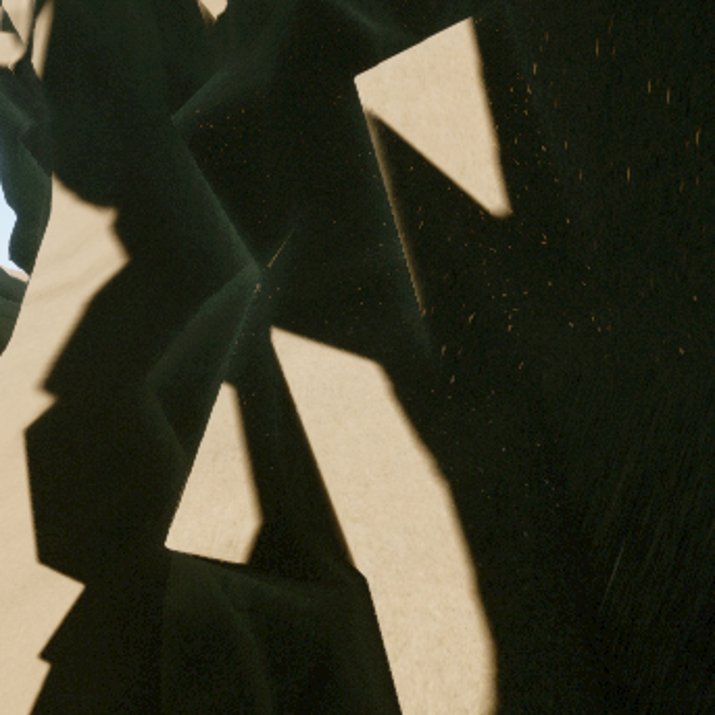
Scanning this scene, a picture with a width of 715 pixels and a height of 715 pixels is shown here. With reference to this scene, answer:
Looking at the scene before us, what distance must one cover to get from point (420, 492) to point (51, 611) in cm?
346

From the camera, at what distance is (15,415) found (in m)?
5.03

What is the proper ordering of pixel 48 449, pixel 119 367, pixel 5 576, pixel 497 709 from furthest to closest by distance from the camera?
pixel 119 367, pixel 48 449, pixel 5 576, pixel 497 709

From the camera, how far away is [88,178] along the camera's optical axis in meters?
7.56

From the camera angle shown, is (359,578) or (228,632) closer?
(359,578)

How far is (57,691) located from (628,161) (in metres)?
3.81

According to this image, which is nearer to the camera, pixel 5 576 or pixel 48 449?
pixel 5 576

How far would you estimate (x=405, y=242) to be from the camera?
1565 mm

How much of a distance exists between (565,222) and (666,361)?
36cm

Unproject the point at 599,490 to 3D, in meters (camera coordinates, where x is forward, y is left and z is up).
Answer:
(1.43, -0.47, -0.27)

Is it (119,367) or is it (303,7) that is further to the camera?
(119,367)

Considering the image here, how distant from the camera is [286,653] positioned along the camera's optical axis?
2.40 m

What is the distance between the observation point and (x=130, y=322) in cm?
588

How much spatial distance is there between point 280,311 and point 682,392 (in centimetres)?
99

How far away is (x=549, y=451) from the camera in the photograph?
1579 mm

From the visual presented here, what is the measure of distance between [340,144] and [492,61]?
3.36ft

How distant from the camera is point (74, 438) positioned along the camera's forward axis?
4.88 m

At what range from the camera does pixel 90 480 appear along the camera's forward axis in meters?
4.61

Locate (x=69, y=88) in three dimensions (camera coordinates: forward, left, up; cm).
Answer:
(812, 363, 337)

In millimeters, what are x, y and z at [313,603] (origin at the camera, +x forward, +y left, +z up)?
(2456, 174, -927)

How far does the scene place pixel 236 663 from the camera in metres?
3.46

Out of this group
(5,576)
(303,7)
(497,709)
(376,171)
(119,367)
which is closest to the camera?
(497,709)

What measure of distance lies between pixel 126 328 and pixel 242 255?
1313mm
